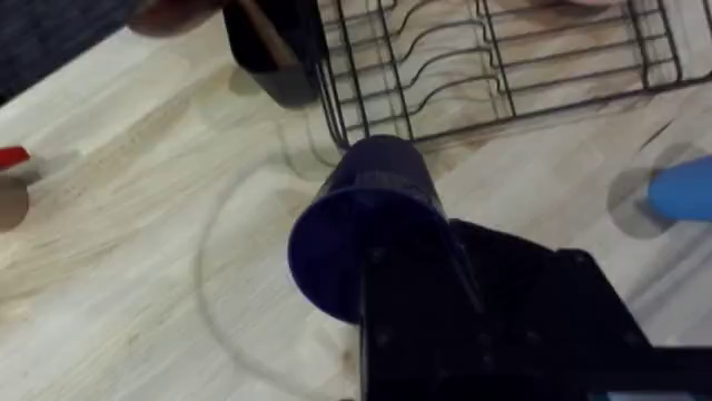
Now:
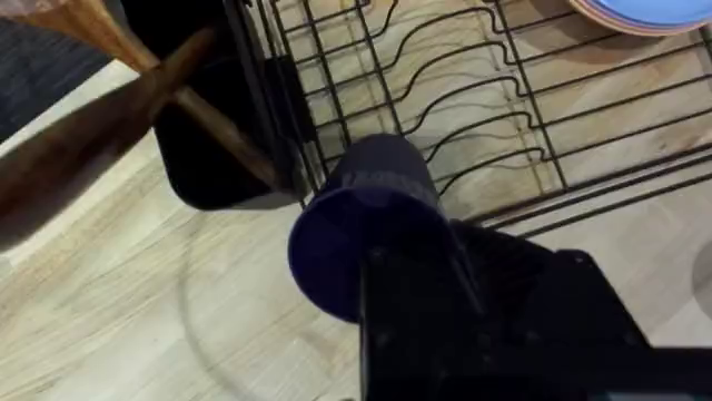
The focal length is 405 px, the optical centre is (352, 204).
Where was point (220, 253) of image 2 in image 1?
[246, 156]
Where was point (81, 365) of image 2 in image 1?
[134, 237]
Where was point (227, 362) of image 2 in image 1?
[248, 240]
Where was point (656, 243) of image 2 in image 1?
[584, 169]
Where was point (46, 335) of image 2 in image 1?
[106, 212]
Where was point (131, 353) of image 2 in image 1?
[174, 229]
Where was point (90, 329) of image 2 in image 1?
[142, 209]
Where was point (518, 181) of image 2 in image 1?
[482, 114]
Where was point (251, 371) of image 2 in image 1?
[267, 248]
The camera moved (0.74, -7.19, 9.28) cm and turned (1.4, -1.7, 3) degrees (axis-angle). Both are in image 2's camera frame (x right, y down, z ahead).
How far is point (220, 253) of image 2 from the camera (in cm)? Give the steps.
In image 1: (246, 156)
Lens distortion: small
Corrected for the turn = (246, 156) rotated by (-1.4, 1.7, -3) degrees = (257, 172)
Shift in y = 172 - 253 = -81 px
Pixels from centre = 172 - 204 = -32 px
Depth = (focal length * move down - pixels from centre * move ahead) / shift = (405 * (-7.19) - (-32) * 9.28) / (-81) = (-2911.95 - (-296.96)) / (-81) = -2614.99 / (-81) = 32.3 cm
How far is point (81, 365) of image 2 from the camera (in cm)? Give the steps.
In image 1: (134, 237)
Lens distortion: small
Corrected for the turn = (134, 237) rotated by (-1.4, 1.7, -3) degrees = (151, 257)
Shift in y = 257 - 365 = -108 px
Pixels from centre = 257 - 204 = 53 px
Depth = (focal length * move down - pixels from centre * move ahead) / shift = (405 * (-7.19) - 53 * 9.28) / (-108) = (-2911.95 - 491.84) / (-108) = -3403.79 / (-108) = 31.5 cm
